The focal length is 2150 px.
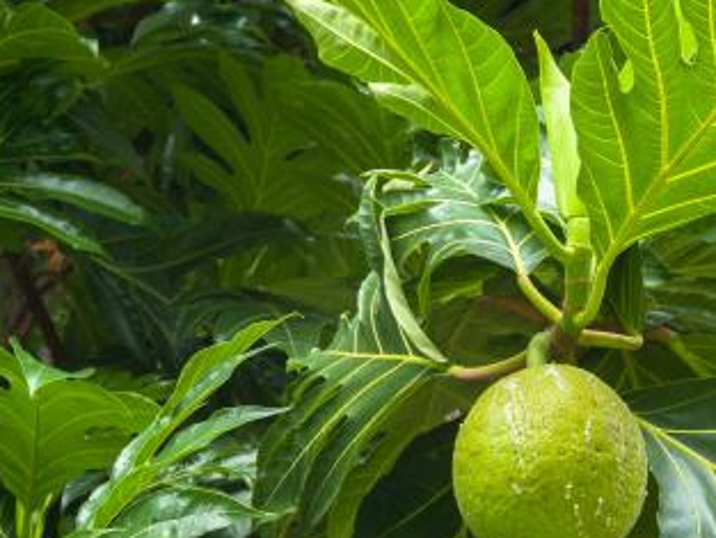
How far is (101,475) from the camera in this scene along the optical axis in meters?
1.60

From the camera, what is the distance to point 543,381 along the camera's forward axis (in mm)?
1259

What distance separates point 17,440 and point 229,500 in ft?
0.76

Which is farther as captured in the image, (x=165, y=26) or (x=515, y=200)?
(x=165, y=26)

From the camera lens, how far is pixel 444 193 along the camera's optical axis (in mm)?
1458

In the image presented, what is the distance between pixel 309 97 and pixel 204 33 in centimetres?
19

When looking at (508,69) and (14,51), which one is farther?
(14,51)

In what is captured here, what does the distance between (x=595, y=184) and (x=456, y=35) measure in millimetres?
122

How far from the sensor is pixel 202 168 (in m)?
2.13

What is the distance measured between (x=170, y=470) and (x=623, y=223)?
32 cm

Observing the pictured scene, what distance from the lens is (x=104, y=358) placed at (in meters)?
2.03

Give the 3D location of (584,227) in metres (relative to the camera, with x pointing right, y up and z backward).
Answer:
(0.14, 0.02, -1.32)

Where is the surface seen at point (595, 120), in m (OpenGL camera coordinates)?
(0.14, 0.09, -1.26)

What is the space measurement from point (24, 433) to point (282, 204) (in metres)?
0.70

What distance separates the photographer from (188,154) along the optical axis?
214 centimetres

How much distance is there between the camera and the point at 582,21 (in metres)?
2.26

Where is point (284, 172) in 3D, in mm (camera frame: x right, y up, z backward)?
(-71, 93, -2084)

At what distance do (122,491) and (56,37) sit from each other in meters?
0.60

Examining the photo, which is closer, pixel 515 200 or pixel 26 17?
pixel 515 200

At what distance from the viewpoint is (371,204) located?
146 cm

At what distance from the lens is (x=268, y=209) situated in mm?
2139
